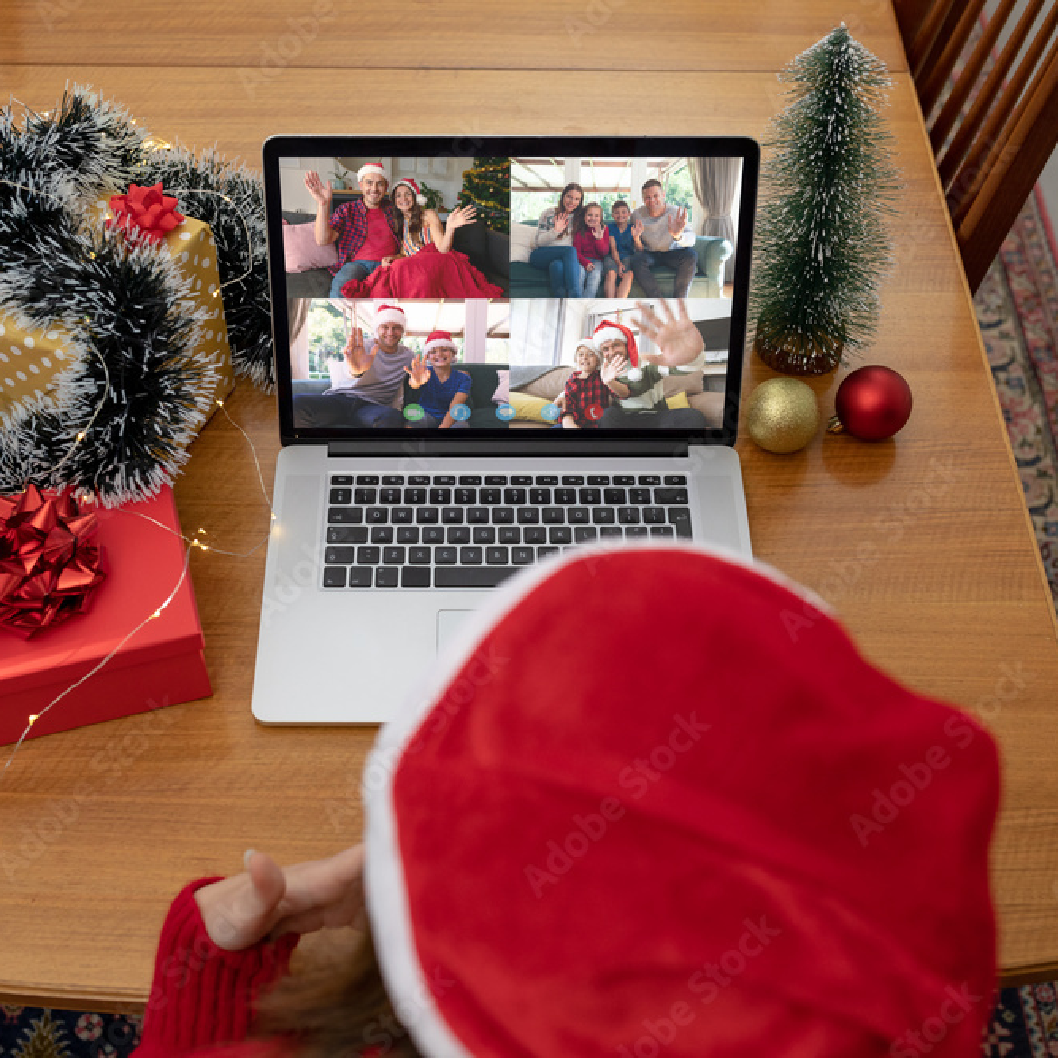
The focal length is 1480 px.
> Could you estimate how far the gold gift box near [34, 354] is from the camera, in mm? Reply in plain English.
Measured from the camera, the gold gift box near [34, 354] is 1052mm away.
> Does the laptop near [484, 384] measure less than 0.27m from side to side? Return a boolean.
false
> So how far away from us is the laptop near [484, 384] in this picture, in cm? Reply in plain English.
The laptop near [484, 384] is at a depth of 111cm.
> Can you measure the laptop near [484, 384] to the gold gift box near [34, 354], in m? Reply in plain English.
Going straight from the laptop near [484, 384] to the gold gift box near [34, 354] covers 0.33m.
